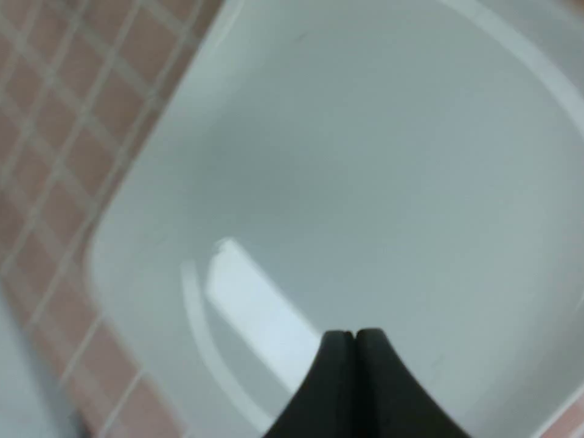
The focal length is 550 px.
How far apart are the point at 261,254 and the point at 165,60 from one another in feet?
0.485

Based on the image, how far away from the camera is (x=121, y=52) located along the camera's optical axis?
15.29 inches

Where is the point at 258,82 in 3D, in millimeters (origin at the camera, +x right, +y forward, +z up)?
(-18, 311, 76)

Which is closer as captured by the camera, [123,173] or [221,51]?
[221,51]

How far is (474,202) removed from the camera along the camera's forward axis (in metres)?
0.238

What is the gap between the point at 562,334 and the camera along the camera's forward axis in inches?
8.36

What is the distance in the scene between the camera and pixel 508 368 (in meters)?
0.227

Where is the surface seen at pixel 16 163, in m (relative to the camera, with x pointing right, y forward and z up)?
(-0.217, 0.455, 0.044)

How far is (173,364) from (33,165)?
0.207 metres

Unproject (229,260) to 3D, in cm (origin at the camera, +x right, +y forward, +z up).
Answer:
(-3.6, 31.9, -2.4)

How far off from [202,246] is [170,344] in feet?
0.216

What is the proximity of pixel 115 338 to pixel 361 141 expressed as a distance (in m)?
0.219

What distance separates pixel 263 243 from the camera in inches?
12.01

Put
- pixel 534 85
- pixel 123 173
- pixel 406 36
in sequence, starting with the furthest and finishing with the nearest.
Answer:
pixel 123 173, pixel 406 36, pixel 534 85

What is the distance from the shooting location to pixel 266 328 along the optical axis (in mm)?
302

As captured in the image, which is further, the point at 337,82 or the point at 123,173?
the point at 123,173

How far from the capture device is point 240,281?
1.028 feet

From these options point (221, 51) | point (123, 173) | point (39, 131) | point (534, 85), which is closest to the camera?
point (534, 85)

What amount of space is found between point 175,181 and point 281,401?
144 millimetres

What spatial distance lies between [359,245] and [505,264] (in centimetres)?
7.1

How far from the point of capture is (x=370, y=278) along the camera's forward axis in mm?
267

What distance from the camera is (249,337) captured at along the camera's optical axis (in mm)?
308

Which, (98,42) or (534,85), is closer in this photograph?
(534,85)
